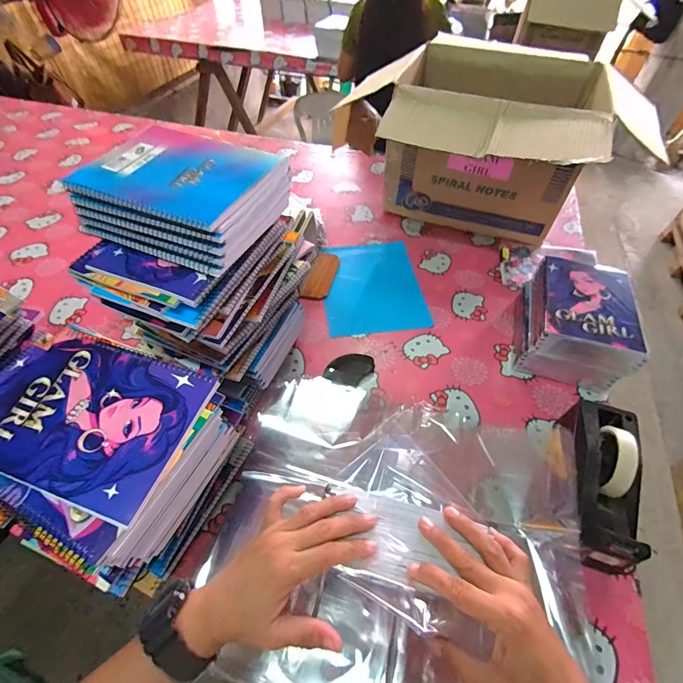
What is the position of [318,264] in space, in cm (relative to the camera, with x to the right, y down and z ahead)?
(-5.4, -18.1, 83.2)

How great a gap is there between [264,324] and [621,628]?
0.60 meters

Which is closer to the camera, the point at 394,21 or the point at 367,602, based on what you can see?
the point at 367,602

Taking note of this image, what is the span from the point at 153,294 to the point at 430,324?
20.46 inches

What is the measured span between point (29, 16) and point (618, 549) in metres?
2.84

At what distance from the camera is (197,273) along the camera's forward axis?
39.0 centimetres

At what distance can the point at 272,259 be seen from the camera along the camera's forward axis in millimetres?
497

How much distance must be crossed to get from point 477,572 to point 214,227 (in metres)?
0.38

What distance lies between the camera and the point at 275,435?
22.90 inches

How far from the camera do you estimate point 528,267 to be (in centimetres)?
82.1

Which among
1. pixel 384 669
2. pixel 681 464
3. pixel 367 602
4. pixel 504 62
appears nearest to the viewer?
pixel 384 669

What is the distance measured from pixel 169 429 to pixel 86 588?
141.8cm

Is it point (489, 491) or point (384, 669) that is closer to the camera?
point (384, 669)

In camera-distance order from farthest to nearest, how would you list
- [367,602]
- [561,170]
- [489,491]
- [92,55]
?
[92,55]
[561,170]
[489,491]
[367,602]

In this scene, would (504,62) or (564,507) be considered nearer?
(564,507)

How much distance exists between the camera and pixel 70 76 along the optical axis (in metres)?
1.99

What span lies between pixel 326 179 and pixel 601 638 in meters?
1.12

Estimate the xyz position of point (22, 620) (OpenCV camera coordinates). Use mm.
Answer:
(-1050, 919, 1175)

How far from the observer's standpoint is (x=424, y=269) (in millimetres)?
833

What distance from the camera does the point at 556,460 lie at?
0.51m

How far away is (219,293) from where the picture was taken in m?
0.40

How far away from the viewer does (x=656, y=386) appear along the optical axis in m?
1.61

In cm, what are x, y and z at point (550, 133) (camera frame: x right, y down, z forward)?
(37.1, -36.8, 63.2)
